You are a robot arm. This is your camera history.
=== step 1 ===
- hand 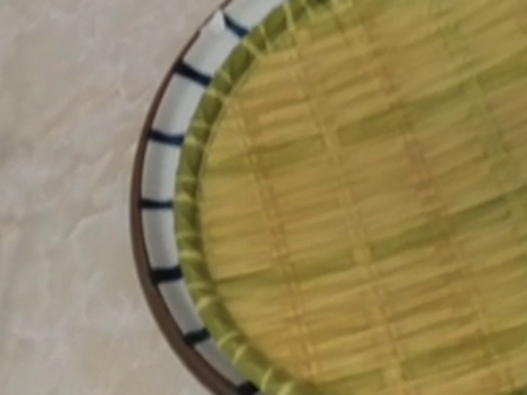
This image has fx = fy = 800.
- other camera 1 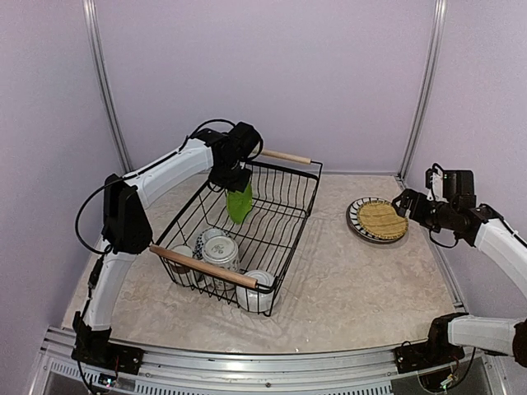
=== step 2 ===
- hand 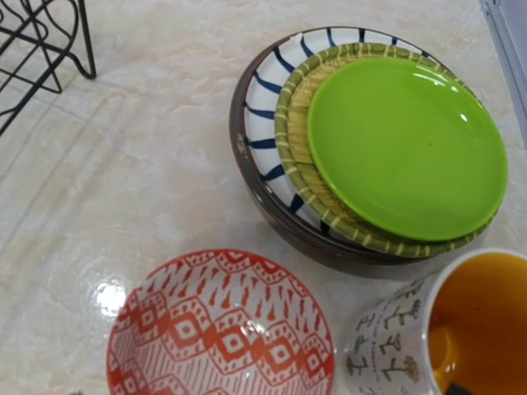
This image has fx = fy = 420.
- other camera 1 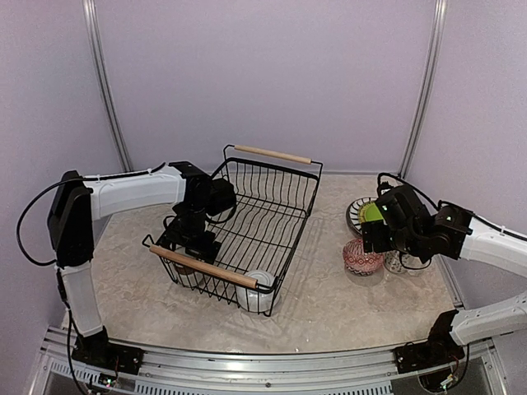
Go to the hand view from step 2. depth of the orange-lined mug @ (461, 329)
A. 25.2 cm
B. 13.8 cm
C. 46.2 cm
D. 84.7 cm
A.

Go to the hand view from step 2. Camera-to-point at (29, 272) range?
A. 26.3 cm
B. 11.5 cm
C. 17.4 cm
A.

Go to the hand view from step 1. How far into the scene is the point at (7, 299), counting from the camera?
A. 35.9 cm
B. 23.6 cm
A.

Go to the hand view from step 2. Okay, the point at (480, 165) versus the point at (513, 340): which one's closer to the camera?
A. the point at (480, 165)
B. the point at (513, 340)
B.

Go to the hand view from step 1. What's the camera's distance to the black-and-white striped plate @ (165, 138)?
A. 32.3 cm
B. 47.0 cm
A.

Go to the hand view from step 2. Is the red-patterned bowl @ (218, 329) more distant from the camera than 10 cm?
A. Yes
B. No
A.

